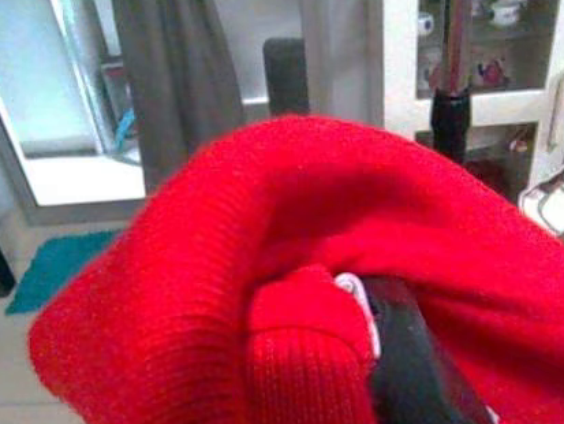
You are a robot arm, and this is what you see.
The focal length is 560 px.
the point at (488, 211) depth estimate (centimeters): 8.7
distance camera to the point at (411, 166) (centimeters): 8.4
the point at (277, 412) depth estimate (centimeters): 6.4
